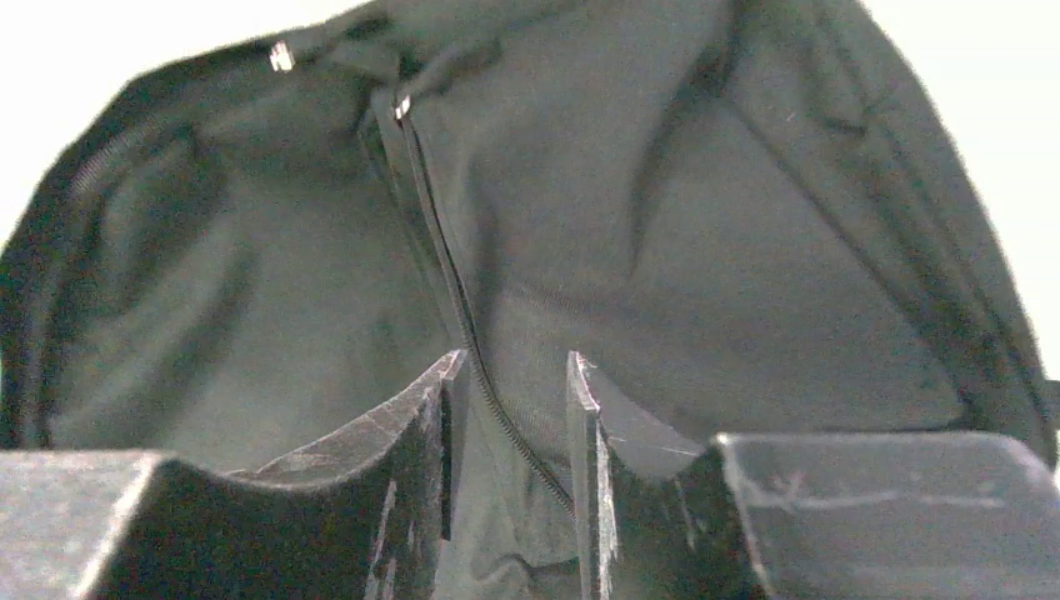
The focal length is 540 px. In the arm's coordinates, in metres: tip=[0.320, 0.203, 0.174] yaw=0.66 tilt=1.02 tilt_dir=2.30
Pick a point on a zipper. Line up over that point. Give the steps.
Zipper: pixel (431, 213)
Spot straight below the gripper: (539, 368)
Error right in the picture ≈ -0.041 m
Error up in the picture ≈ 0.058 m
Picture right, in the arm's axes = (cos(yaw), sin(yaw)) = (cos(0.66), sin(0.66)) = (0.790, 0.613)
Picture up, in the arm's axes = (-sin(yaw), cos(yaw)) = (-0.613, 0.790)
Move = error right × picture right + error up × picture up = -0.041 × (0.790, 0.613) + 0.058 × (-0.613, 0.790) = (-0.068, 0.021) m
Target = tip + move = (0.320, 0.203) + (-0.068, 0.021) = (0.252, 0.224) m
Distance to move = √((-0.068)² + 0.021²) = 0.071 m
Lined up before the move (within 0.02 m)? 0.071 ≥ 0.02, so no
